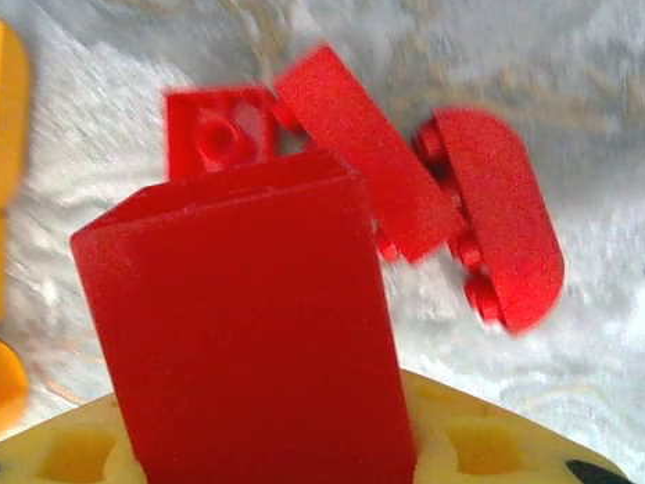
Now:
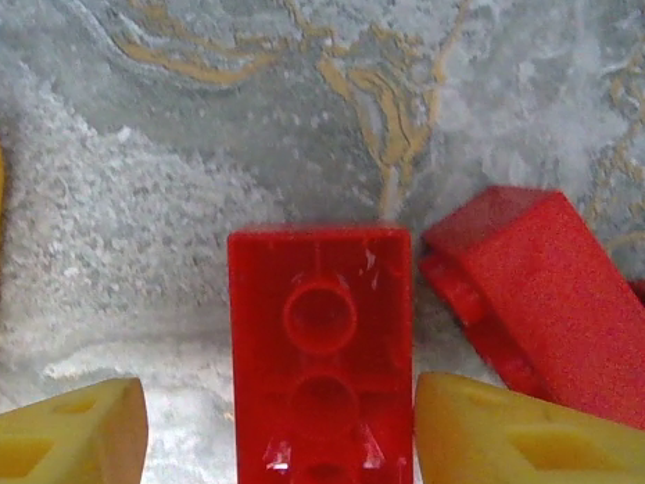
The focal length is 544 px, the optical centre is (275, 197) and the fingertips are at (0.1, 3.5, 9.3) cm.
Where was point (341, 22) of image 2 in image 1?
out of view
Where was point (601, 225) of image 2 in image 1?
[401, 86]
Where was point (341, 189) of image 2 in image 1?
[235, 73]
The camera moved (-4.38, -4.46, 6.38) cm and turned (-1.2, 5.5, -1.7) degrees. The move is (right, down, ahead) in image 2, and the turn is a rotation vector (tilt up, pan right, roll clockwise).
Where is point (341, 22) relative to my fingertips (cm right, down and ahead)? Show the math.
Same point in image 1: out of view, so can't triangulate
Depth by eye ≈ 11.5 cm
Right of the camera = (x - centre x) * depth / focal length = (341 - 275) * 11.5 / 544 = 1.4 cm
Down from the camera = (y - centre y) * depth / focal length = (22 - 197) * 11.5 / 544 = -3.7 cm
From the fingertips = (right, down, depth) - fingertips = (1.4, -3.7, 11.5) - (0.1, 3.5, 9.3) = (1.3, -7.2, 2.2) cm
If I closed now, would that point be between the fingertips? no
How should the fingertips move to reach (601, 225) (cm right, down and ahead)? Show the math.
Same point in image 1: (401, 86)
Lens distortion: small
With the camera's turn undone = (401, 86) rotated by (1.2, -5.5, 1.7) degrees = (351, 79)
Disparity in x = 351 - 601 = -250 px
Pixels from centre = 351 - 275 = 76 px
Depth = (focal length * move right - pixels from centre * move ahead) / disparity = (544 * (-4.38) - 76 * 6.38) / (-250) = (-2382.72 - 484.88) / (-250) = -2867.6 / (-250) = 11.5 cm
Right of the camera = (x - centre x) * depth / focal length = (601 - 275) * 11.5 / 544 = 6.9 cm
Down from the camera = (y - centre y) * depth / focal length = (225 - 197) * 11.5 / 544 = 0.6 cm
From the fingertips = (right, down, depth) - fingertips = (6.9, 0.6, 11.5) - (0.1, 3.5, 9.3) = (6.8, -2.9, 2.2) cm
If I closed now, would that point be between the fingertips? no
